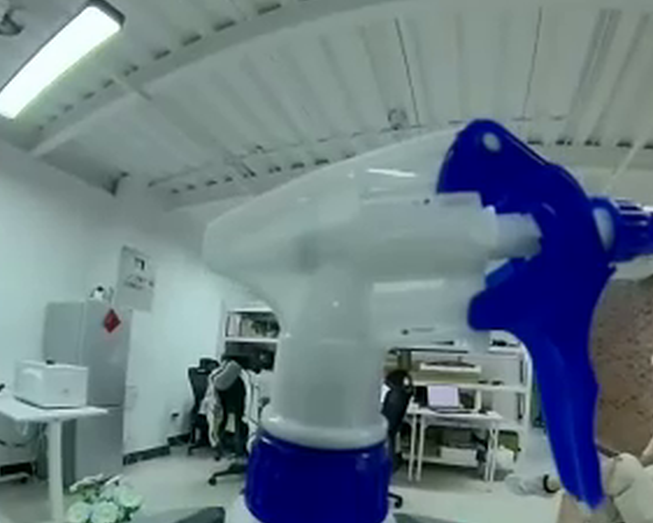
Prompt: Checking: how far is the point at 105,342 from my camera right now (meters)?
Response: about 2.340 meters

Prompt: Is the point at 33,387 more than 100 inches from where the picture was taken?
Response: no

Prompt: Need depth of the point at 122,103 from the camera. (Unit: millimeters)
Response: about 2045 millimeters

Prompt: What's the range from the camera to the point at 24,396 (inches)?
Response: about 60.0 inches

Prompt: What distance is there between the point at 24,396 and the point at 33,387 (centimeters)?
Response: about 14.5 centimeters

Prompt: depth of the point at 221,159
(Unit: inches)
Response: about 109.0 inches

